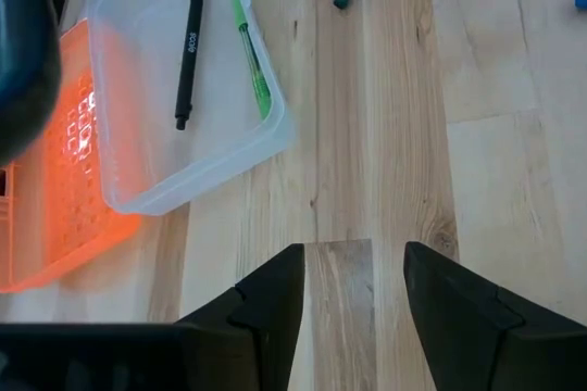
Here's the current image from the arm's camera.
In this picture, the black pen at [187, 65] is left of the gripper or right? Left
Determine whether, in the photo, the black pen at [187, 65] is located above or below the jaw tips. Above
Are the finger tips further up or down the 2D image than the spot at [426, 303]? Up
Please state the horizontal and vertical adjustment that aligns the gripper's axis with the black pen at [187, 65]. 4.6 in to the left; 2.4 in up
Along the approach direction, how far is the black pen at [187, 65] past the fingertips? Roughly 7.6 in
